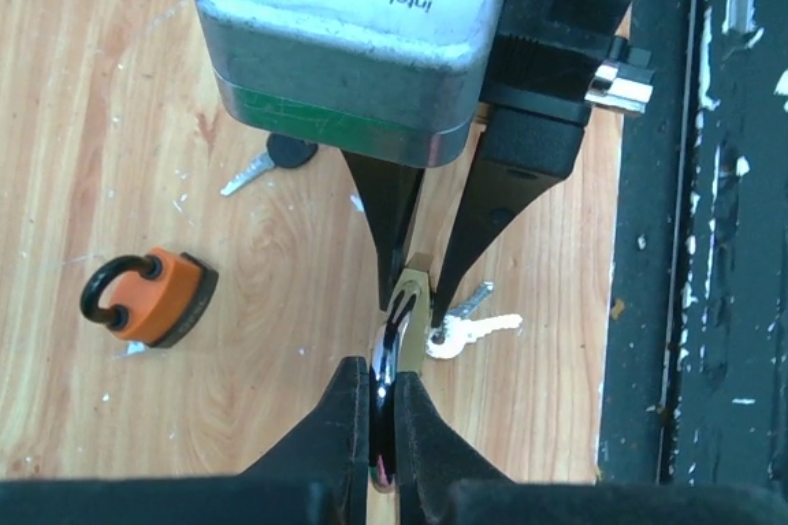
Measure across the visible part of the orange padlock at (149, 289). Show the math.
True size ≈ 4.2 cm
Edges: (120, 339), (171, 253)
Size in pixels = √((171 − 120)² + (339 − 253)²) = 100 px
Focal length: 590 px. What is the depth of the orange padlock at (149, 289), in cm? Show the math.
Distance from the camera = focal length × true size / size in pixels = 590 × 4.2 / 100 = 24.8 cm
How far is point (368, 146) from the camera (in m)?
0.097
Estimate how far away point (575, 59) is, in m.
0.123
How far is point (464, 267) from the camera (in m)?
0.202
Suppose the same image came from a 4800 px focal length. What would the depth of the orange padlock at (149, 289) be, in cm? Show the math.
Distance from the camera = focal length × true size / size in pixels = 4800 × 4.2 / 100 = 201.6 cm
